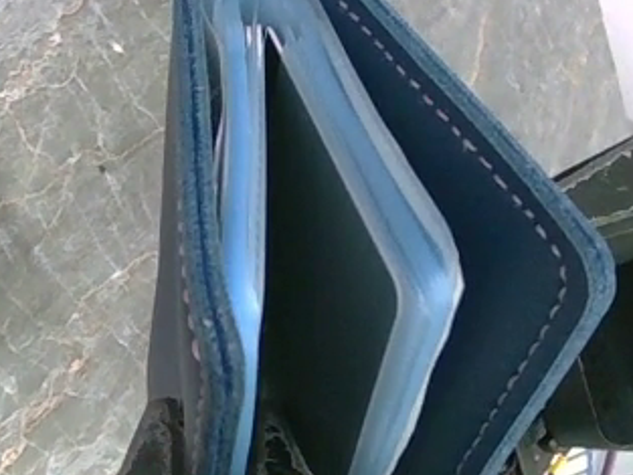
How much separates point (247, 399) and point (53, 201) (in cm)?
18.8

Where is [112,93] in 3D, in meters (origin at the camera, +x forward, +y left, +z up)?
(0.293, 0.069, 0.048)

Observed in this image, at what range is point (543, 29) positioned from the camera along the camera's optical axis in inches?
23.18

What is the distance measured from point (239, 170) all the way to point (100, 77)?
0.651 ft

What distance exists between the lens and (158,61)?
0.311 m

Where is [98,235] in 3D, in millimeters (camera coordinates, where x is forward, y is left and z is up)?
(281, 72, 1)

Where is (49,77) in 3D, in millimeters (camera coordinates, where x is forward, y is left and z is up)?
(273, 85, 50)

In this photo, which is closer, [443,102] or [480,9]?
[443,102]

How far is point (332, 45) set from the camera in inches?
4.75

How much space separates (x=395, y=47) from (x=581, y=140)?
0.533 metres

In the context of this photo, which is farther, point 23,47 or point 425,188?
point 23,47

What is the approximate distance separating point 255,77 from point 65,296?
175 mm

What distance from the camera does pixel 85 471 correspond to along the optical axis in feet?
0.875

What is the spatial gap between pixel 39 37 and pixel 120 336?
0.098 m

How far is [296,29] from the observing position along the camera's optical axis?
12.0 cm

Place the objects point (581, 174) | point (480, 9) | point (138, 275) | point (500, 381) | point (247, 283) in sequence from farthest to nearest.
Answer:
point (480, 9)
point (138, 275)
point (581, 174)
point (500, 381)
point (247, 283)

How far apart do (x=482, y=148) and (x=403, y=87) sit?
0.045ft

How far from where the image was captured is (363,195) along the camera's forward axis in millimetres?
114

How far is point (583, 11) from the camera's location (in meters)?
0.650

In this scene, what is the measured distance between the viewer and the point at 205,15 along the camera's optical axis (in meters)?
0.114

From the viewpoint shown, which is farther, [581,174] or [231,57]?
[581,174]

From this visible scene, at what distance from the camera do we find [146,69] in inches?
12.06

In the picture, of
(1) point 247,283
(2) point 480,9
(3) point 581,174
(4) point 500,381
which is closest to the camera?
(1) point 247,283
